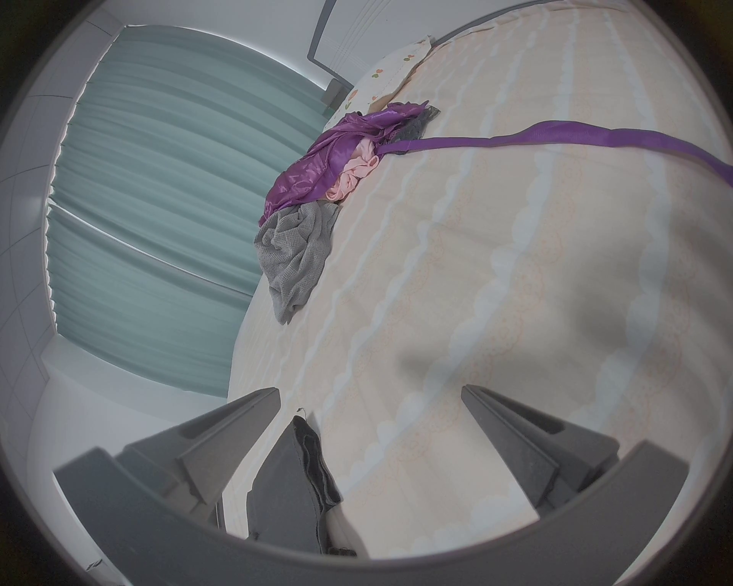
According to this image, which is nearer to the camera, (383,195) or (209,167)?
(383,195)

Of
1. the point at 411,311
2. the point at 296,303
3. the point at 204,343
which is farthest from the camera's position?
the point at 204,343

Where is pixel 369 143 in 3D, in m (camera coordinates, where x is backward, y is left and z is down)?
(-0.303, -0.006, -0.270)

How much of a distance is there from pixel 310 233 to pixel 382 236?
162mm

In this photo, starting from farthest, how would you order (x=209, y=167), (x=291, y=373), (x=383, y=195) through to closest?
(x=209, y=167) → (x=291, y=373) → (x=383, y=195)

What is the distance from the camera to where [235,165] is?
3.437 feet

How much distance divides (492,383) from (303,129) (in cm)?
167.7

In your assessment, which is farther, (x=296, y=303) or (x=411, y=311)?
(x=296, y=303)

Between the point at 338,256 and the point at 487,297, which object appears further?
the point at 338,256

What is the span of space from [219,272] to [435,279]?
5.649 ft

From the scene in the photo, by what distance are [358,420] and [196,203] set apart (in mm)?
1670

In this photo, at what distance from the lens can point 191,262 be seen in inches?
47.63

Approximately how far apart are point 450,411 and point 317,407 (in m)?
0.155

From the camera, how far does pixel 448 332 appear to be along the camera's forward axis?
4.61 inches

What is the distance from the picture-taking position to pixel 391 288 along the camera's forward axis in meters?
0.172

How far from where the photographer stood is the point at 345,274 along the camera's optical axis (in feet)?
0.820

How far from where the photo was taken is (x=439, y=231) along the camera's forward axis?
14.9 centimetres

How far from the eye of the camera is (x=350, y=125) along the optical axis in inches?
11.18

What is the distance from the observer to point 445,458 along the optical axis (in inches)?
3.39

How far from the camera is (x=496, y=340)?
0.304ft

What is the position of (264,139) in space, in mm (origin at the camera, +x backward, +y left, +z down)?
(-1043, 694, -1057)

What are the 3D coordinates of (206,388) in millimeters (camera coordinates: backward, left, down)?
(-1813, 1905, 1124)

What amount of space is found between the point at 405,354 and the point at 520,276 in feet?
0.294
